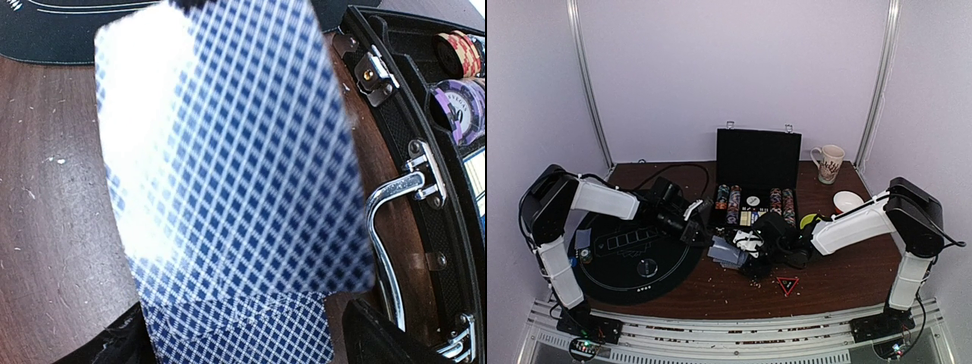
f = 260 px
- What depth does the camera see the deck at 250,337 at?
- Approximately 7.2 centimeters
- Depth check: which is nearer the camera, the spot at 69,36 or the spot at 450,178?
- The spot at 450,178
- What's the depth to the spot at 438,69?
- Approximately 15.3 centimeters
